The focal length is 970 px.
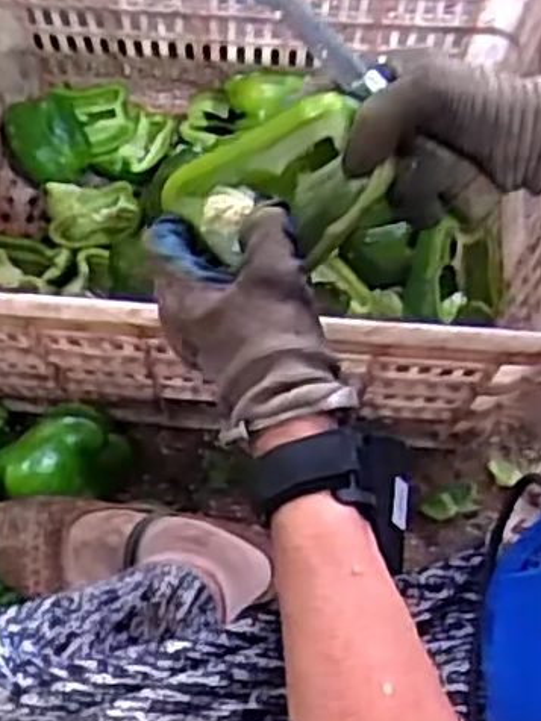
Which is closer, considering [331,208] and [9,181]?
[331,208]

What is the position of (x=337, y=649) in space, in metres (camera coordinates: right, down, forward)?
(0.026, 0.116, 0.409)

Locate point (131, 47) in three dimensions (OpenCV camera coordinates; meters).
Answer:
(-0.132, -0.296, 0.890)

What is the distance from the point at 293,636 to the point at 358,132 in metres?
0.238

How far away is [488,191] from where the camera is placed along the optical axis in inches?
19.51

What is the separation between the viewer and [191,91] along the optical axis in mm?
942

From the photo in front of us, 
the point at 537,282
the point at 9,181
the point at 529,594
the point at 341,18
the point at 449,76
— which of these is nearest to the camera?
the point at 529,594

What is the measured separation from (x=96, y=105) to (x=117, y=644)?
0.579 m

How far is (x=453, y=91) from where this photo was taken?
467mm

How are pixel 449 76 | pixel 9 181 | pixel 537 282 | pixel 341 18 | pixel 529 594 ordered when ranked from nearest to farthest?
pixel 529 594, pixel 449 76, pixel 537 282, pixel 341 18, pixel 9 181

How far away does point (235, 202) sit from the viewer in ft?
1.598

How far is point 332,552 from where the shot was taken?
1.399 ft

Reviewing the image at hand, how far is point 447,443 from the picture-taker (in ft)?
2.910

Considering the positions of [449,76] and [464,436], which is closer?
[449,76]

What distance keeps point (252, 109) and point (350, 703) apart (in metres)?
0.597

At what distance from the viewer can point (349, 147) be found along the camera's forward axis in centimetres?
48.5

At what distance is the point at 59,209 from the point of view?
0.892 m

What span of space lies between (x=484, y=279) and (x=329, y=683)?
1.662 feet

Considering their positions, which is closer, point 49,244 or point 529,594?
point 529,594

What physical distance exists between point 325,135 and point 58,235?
18.16 inches

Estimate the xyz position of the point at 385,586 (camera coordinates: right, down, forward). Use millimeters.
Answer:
(48, 95, 426)

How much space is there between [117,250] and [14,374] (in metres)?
0.136

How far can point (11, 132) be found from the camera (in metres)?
0.908
